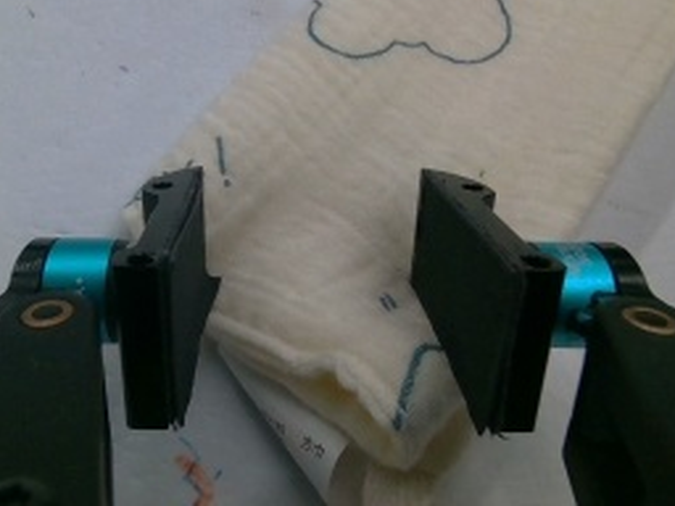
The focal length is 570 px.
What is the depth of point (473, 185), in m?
0.09
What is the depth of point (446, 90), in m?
0.13
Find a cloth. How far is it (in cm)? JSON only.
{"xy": [475, 61], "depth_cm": 14.4}
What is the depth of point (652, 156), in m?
0.13
